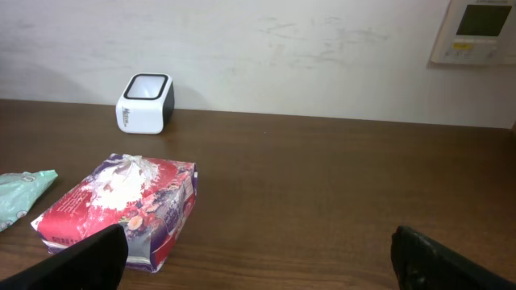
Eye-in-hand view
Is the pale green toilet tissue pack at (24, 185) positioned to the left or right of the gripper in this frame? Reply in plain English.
Relative to the gripper, the pale green toilet tissue pack at (24, 185) is on the left.

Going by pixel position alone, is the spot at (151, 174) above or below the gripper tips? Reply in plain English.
In the picture, the spot at (151, 174) is above the gripper tips.

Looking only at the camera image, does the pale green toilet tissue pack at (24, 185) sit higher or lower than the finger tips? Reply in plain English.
The pale green toilet tissue pack at (24, 185) is higher in the camera image.

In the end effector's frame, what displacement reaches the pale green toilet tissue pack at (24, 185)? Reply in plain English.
The hand-frame displacement from the fingertips to the pale green toilet tissue pack at (24, 185) is 29.3 cm left, 11.2 cm down and 20.1 cm forward.

